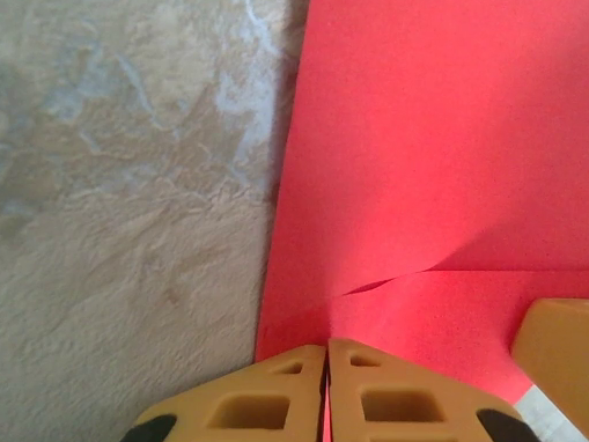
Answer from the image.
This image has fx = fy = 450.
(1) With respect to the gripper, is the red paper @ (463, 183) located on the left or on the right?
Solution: right
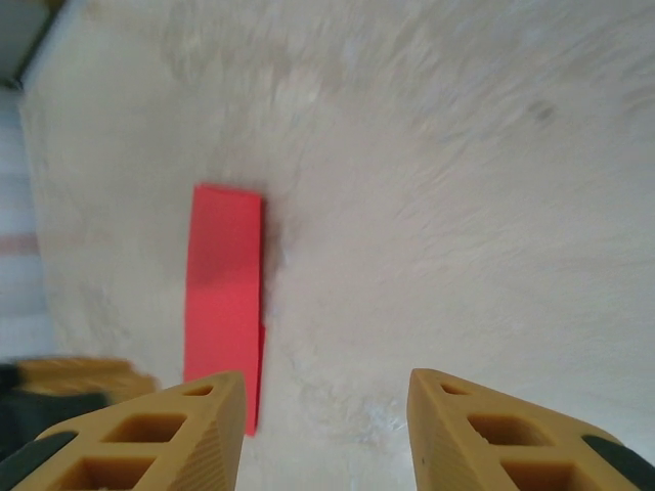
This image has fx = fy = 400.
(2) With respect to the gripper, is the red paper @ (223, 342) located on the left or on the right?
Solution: left
